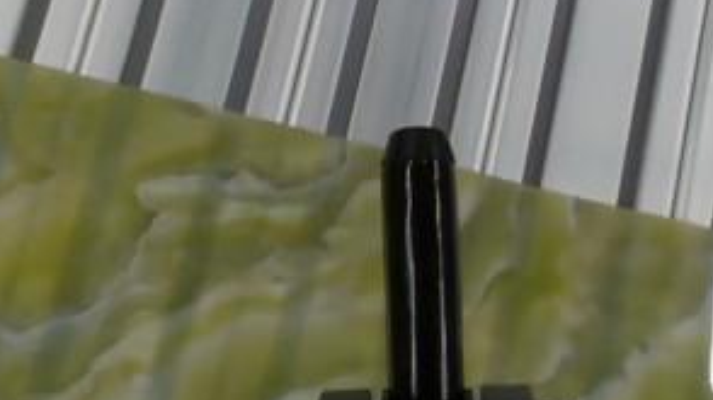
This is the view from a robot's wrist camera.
the surface at 185,318 distance to camera = 16.2 inches
distance camera to the surface at 651,204 = 17.1 inches
depth reading for the surface at 27,335 = 15.9 inches
the surface at 418,112 / the surface at 27,335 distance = 6.5 inches
